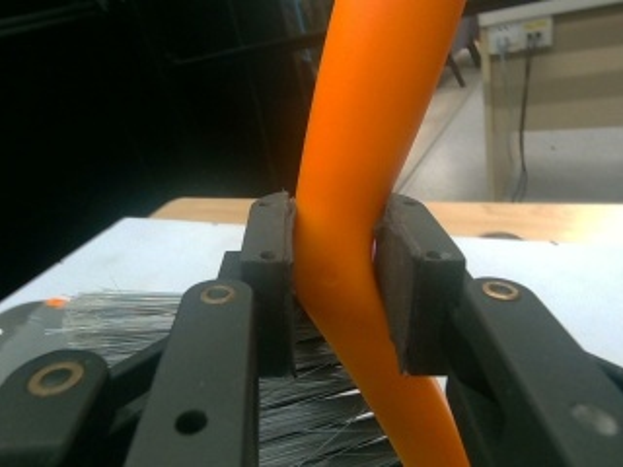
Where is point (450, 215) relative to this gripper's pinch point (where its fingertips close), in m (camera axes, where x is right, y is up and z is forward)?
(0.151, 0.027, 0.371)

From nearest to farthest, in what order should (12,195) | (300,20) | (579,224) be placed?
1. (579,224)
2. (12,195)
3. (300,20)

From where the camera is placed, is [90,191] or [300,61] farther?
[300,61]

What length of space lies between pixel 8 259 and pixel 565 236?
1.32 meters

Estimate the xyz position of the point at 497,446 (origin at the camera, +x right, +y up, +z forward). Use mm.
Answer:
(27, -31, 62)

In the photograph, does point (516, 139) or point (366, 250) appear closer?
point (366, 250)

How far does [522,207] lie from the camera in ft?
1.52

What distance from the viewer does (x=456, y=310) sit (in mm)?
77

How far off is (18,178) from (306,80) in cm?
96.5

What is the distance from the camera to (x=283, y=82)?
146.9 centimetres

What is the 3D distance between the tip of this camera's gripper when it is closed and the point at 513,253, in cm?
30.9

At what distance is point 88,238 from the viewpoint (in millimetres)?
1352

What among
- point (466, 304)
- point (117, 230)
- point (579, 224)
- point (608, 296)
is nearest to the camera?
point (466, 304)

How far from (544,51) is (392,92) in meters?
1.49

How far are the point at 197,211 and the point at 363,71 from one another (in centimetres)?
62.0

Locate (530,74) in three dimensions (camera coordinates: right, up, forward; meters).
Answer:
(0.689, 0.500, 1.336)

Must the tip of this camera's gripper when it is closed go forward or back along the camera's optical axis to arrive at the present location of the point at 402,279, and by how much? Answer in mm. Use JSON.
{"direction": "back", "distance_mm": 29}

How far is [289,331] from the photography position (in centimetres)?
8.0

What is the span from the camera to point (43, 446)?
0.153 feet

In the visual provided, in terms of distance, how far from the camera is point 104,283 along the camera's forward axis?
0.51 meters

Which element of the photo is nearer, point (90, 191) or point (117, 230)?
point (117, 230)

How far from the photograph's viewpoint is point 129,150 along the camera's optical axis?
4.788 feet

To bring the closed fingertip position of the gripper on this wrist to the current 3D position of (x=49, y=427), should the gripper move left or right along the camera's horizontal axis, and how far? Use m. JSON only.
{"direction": "left", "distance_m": 0.038}

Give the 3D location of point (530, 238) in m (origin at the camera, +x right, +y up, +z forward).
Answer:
(0.210, -0.005, 0.409)

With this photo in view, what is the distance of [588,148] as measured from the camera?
1359 mm

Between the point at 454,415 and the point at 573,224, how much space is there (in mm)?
408

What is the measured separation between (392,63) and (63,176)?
1.43 metres
